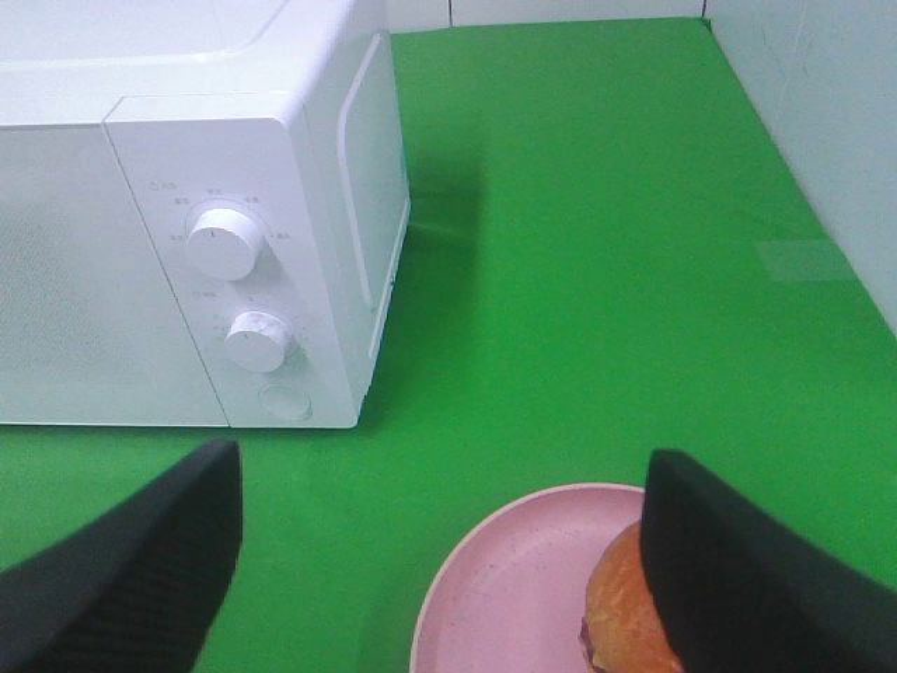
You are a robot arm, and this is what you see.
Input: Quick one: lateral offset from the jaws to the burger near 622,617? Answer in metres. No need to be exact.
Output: Right by 0.08 metres
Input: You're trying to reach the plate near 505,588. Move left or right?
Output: Right
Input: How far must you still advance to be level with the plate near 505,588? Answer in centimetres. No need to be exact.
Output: Roughly 21 centimetres
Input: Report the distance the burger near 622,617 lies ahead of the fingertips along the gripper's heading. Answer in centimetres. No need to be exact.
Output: Roughly 13 centimetres
